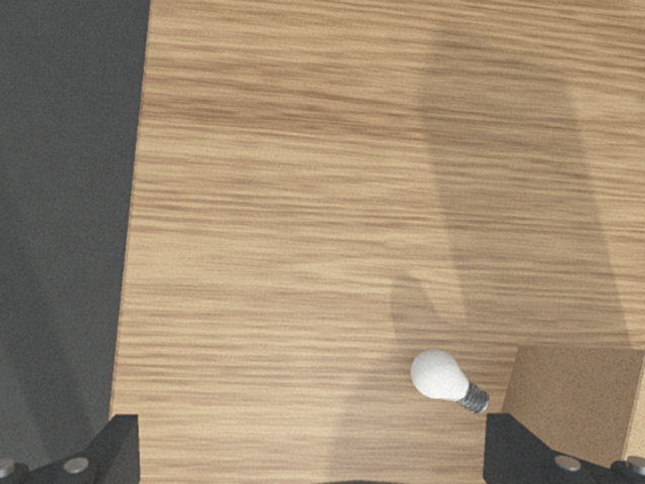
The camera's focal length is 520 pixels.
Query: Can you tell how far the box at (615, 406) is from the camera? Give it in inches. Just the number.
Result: 8.8
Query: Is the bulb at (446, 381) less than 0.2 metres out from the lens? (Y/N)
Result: N.
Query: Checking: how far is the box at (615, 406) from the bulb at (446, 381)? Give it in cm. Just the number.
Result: 7.4
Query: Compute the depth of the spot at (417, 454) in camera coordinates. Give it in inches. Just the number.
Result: 11.2
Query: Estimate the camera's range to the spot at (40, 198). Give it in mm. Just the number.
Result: 1154
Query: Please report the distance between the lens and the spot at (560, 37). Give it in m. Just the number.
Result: 0.353
